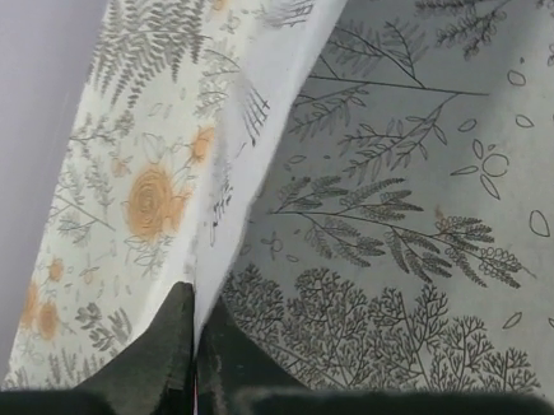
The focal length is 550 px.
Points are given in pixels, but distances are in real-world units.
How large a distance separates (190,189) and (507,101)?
6.35 inches

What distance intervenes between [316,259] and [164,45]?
0.175 metres

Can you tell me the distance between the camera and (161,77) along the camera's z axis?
33.0 centimetres

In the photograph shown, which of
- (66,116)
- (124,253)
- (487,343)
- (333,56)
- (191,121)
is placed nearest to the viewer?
(487,343)

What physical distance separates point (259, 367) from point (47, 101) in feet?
1.315

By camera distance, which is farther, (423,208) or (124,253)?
(124,253)

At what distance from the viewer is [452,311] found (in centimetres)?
19.8

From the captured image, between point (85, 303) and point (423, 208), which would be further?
point (85, 303)

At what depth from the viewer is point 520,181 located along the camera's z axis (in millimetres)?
191

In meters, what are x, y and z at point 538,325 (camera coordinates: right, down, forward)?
(0.079, 0.037, 0.181)

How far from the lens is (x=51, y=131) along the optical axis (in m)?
0.436

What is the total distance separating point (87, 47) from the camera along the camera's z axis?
43.6cm

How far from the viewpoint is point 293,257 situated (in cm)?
24.5

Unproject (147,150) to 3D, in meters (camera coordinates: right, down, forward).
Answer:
(-0.080, -0.034, 0.330)

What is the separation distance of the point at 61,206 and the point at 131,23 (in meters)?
0.141

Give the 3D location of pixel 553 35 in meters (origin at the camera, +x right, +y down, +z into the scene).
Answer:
(0.087, -0.055, 0.191)

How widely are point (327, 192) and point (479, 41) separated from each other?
79 millimetres

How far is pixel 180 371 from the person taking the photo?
85mm

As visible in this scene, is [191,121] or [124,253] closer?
[191,121]

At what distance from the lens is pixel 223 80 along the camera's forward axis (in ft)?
0.957

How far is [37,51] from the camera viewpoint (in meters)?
0.410

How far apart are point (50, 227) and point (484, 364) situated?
32.2 cm

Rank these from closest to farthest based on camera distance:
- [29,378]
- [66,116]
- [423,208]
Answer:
[423,208]
[29,378]
[66,116]
